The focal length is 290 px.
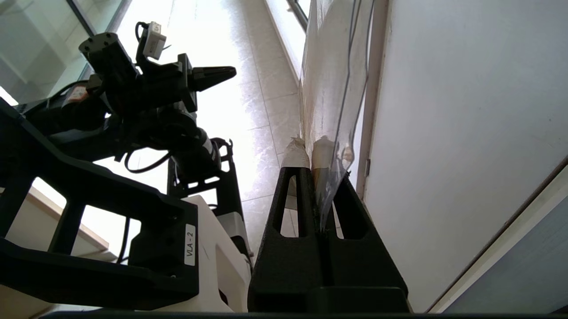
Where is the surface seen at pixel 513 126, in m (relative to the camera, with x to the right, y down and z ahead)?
(0.325, -0.048, 0.414)

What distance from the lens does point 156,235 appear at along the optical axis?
260mm

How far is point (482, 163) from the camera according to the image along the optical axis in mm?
495

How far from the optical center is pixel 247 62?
2.835 metres

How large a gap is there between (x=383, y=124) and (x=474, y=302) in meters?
0.703

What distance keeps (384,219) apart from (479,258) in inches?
21.15

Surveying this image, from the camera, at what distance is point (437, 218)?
2.265 feet

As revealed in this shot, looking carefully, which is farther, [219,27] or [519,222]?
[219,27]

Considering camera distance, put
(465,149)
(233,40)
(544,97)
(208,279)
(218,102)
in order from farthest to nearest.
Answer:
1. (233,40)
2. (218,102)
3. (465,149)
4. (544,97)
5. (208,279)

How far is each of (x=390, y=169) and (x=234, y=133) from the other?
4.739 feet

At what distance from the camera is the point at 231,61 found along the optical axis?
112.99 inches

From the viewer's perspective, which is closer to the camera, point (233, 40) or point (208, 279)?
point (208, 279)

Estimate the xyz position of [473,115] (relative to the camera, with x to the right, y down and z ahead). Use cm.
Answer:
(31.4, -7.5, 48.6)

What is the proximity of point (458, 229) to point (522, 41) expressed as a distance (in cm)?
39.5

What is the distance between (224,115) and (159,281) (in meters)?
2.197

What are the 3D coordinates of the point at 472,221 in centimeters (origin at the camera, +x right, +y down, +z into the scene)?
(36.0, 11.9, 56.0)

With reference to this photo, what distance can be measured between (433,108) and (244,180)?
4.388 ft

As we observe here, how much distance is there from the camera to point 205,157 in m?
0.590

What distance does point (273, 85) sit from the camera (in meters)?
2.474

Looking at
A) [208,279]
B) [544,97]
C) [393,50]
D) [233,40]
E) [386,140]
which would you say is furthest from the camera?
[233,40]

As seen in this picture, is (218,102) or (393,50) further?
(218,102)

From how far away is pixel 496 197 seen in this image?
481 mm

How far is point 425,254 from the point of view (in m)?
0.808
